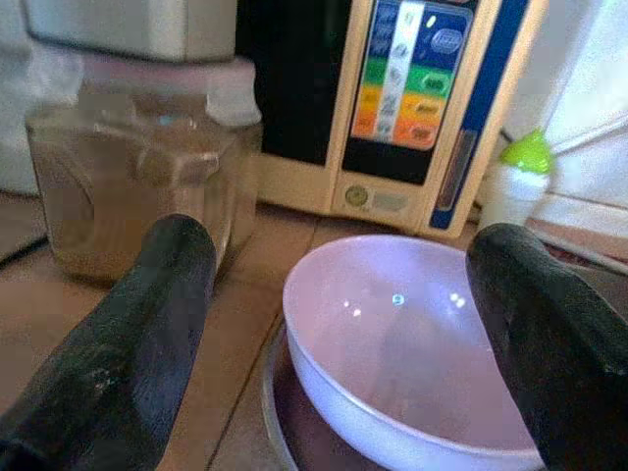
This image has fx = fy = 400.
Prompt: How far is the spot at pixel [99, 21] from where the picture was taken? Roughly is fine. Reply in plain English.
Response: The spot at pixel [99, 21] appears at a camera distance of 18cm.

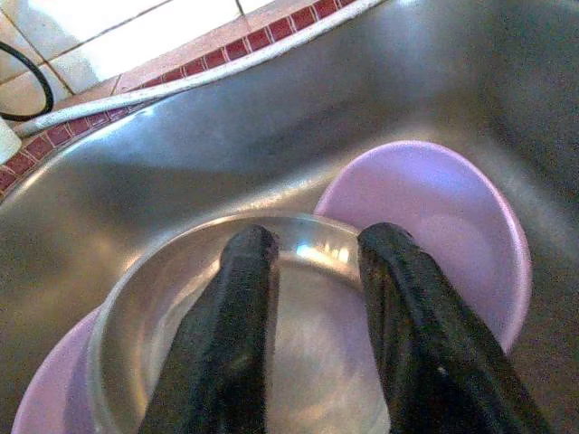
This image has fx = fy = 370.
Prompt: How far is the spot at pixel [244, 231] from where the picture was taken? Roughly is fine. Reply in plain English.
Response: The spot at pixel [244, 231] appears at a camera distance of 11cm.

